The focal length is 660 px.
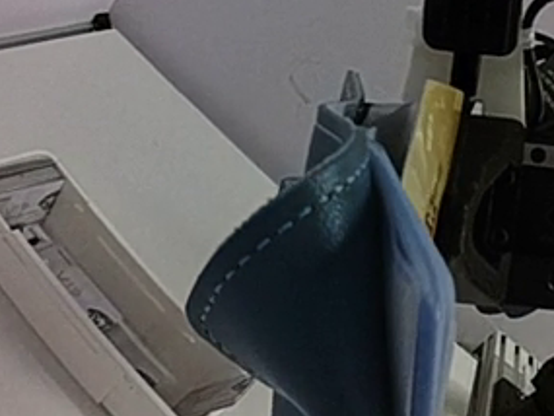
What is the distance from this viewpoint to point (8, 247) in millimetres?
493

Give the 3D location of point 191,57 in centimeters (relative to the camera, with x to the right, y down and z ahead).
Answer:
(-12.7, -21.5, 94.4)

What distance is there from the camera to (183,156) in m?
0.82

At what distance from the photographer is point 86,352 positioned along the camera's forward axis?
484mm

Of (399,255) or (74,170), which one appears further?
(74,170)

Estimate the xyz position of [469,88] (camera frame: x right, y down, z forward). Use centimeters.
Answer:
(7.1, -4.4, 23.5)

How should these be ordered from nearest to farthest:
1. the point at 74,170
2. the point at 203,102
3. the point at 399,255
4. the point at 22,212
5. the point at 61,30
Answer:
the point at 399,255
the point at 22,212
the point at 74,170
the point at 61,30
the point at 203,102

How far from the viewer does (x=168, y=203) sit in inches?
29.18

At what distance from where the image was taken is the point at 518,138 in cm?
21.2

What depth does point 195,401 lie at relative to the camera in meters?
0.53

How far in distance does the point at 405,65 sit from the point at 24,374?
1.958ft

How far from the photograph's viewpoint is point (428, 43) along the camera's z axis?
0.23 metres

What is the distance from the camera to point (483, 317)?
92.3cm

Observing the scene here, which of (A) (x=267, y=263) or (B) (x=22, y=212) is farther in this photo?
(B) (x=22, y=212)

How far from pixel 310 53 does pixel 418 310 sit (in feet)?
2.72

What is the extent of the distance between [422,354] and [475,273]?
13.5 cm

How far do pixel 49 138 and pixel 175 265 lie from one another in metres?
0.19

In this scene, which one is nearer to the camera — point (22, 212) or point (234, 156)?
point (22, 212)

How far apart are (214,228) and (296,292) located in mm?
682

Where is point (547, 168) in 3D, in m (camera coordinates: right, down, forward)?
(0.100, -0.014, 0.233)

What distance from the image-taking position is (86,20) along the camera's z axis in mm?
936

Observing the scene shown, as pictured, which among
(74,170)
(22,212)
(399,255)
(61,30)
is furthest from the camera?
(61,30)

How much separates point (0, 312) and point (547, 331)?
0.73 m
